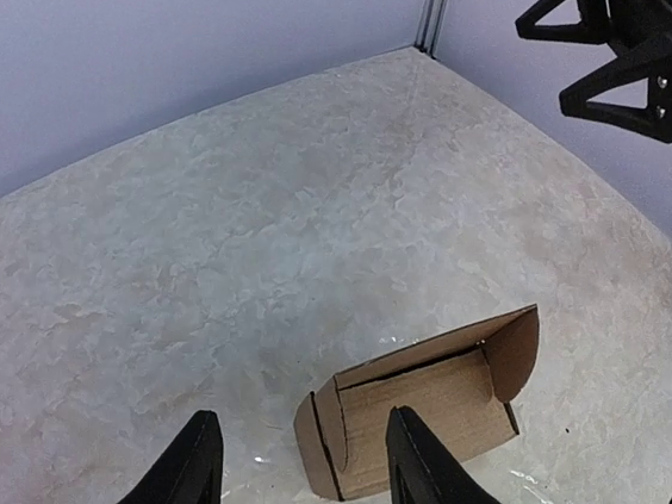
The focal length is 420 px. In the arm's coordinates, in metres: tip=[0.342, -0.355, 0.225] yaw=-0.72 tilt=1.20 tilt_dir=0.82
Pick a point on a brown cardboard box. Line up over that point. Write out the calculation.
Brown cardboard box: at (459, 378)
Going straight down, the gripper lands at: (284, 497)
Gap right in the picture ≈ 0.096 m
Gap up in the picture ≈ 0.051 m
Picture right, in the arm's axes = (cos(yaw), sin(yaw)) = (cos(-0.72), sin(-0.72)) = (0.752, -0.659)
Picture up, in the arm's axes = (-sin(yaw), cos(yaw)) = (0.659, 0.752)
Move = gap right · picture right + gap up · picture up = 0.096 · (0.752, -0.659) + 0.051 · (0.659, 0.752) = (0.106, -0.025) m
Goal = tip + move = (0.342, -0.355) + (0.106, -0.025) = (0.448, -0.380) m
Distance to move = √(0.106² + (-0.025)²) = 0.109 m
Already lined up (within 0.02 m)? 0.109 ≥ 0.02, so no
